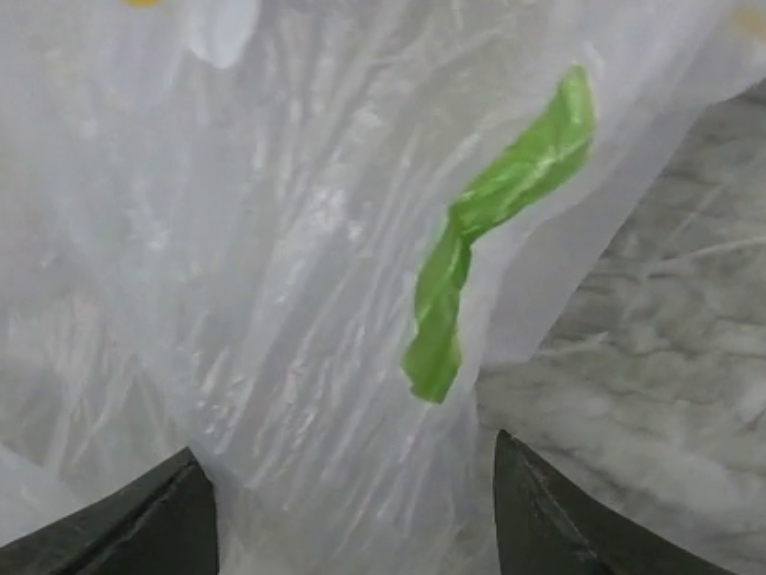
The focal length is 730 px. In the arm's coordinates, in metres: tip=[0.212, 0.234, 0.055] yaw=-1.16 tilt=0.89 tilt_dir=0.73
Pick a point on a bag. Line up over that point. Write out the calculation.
Bag: pixel (315, 294)
Going straight down, the gripper lands at: (407, 436)
Gap right in the image ≈ -0.023 m
Gap up in the image ≈ 0.034 m
Image right, in the arm's axes = (cos(yaw), sin(yaw)) = (cos(-1.16), sin(-1.16)) = (0.399, -0.917)
Image up, in the arm's axes = (-sin(yaw), cos(yaw)) = (0.917, 0.399)
Move = gap right * image right + gap up * image up = -0.023 * (0.399, -0.917) + 0.034 * (0.917, 0.399) = (0.022, 0.035) m
New position = tip + move = (0.212, 0.234) + (0.022, 0.035) = (0.234, 0.269) m
Distance to move = sqrt(0.022^2 + 0.035^2) = 0.041 m
Lined up before moving (within 0.02 m)? 0.041 >= 0.02, so no
